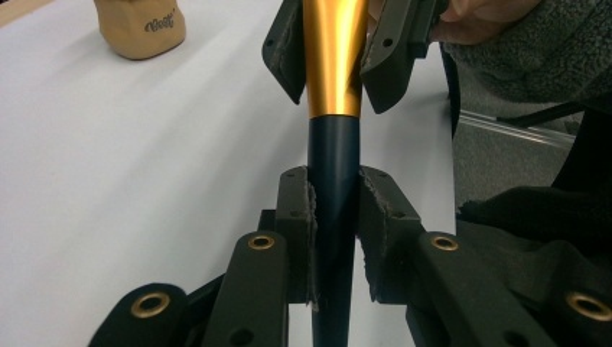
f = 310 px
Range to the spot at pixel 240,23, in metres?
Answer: 0.392 metres
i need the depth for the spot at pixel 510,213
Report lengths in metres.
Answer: 0.390 metres
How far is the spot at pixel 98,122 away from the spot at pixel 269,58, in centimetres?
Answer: 23.6 centimetres
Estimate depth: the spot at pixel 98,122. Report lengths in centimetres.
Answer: 27.1 centimetres
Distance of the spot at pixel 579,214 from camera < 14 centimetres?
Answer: No
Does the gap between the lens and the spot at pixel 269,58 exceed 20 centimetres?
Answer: No
